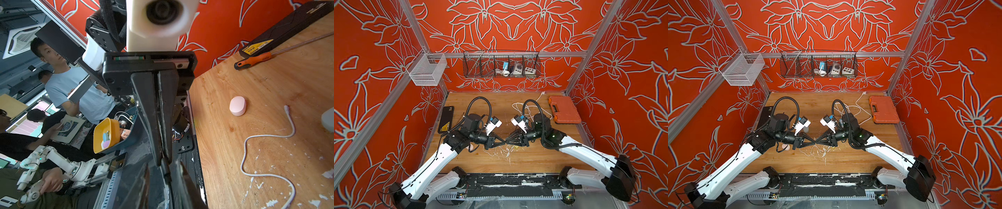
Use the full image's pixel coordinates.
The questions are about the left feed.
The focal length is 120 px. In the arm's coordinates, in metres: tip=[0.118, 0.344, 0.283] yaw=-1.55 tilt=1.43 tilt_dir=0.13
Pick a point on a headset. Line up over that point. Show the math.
Headset: at (237, 106)
Spot straight below the gripper: (167, 171)
Gap right in the image ≈ 0.103 m
Gap up in the image ≈ 0.235 m
Image right, in the arm's axes = (cos(yaw), sin(yaw)) = (cos(-1.55), sin(-1.55)) = (0.021, -1.000)
Image up, in the arm's axes = (-sin(yaw), cos(yaw)) = (1.000, 0.021)
Move = gap right × image right + gap up × image up = 0.103 × (0.021, -1.000) + 0.235 × (1.000, 0.021) = (0.237, -0.098) m
New position = tip + move = (0.118, 0.344) + (0.237, -0.098) = (0.355, 0.246) m
Distance to move = √(0.237² + (-0.098)²) = 0.256 m
Already lined up (within 0.02 m)? 0.256 ≥ 0.02, so no
